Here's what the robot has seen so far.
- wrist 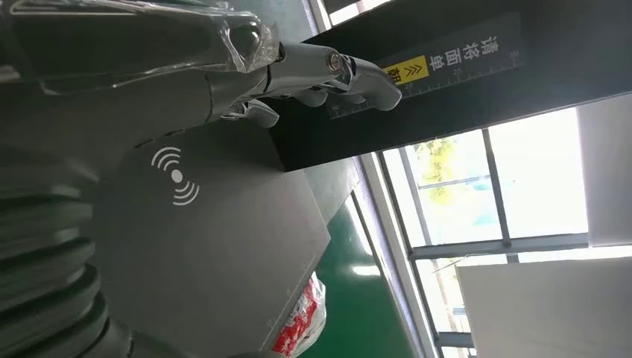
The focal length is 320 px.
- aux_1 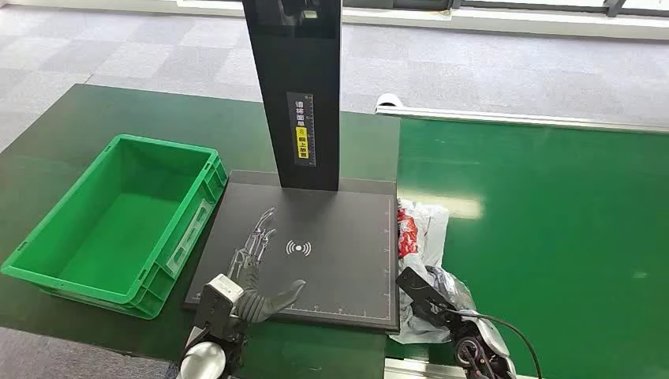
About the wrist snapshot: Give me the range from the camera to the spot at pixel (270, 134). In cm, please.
34.7 centimetres, roughly.

